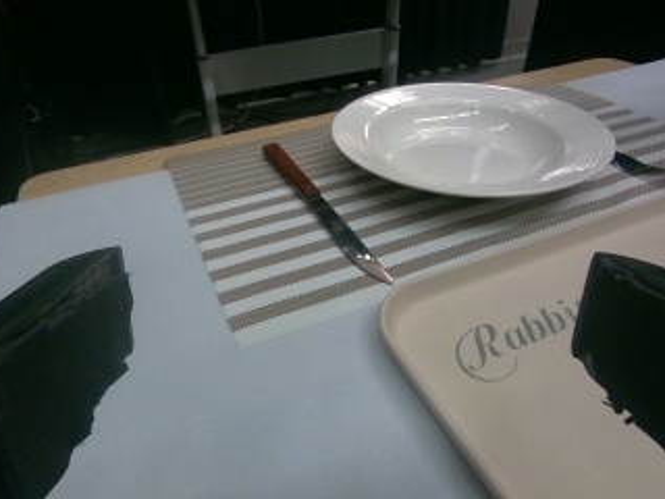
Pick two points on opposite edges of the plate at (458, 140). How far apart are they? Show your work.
Physical size ≈ 20.7 cm
Edges: (335, 140), (614, 140)
Size in pixels = 614 - 335 = 279 px
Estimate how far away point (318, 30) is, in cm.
193.0
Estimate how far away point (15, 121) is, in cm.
119.4
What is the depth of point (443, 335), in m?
0.23
